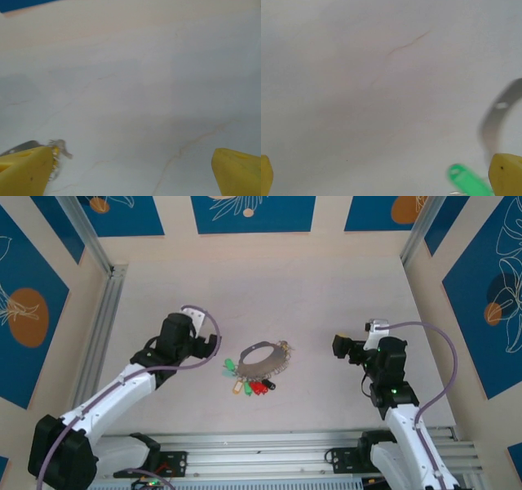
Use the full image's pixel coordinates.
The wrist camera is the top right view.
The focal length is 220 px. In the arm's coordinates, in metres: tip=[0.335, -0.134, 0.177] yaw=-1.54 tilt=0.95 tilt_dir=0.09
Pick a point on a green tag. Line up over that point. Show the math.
Green tag: pixel (469, 184)
Where the gripper would land: (394, 188)
Gap right in the image ≈ 0.079 m
Gap up in the image ≈ 0.003 m
Image right, in the arm's axes = (cos(yaw), sin(yaw)) = (cos(-1.54), sin(-1.54)) = (0.031, -1.000)
Image up, in the arm's axes = (-sin(yaw), cos(yaw)) = (1.000, 0.031)
Move = gap right × image right + gap up × image up = 0.079 × (0.031, -1.000) + 0.003 × (1.000, 0.031) = (0.005, -0.079) m
Goal = tip + move = (0.335, -0.134) + (0.005, -0.079) = (0.340, -0.213) m
Distance to move = √(0.005² + (-0.079)²) = 0.079 m
Lined up before moving (within 0.02 m)? 0.079 ≥ 0.02, so no
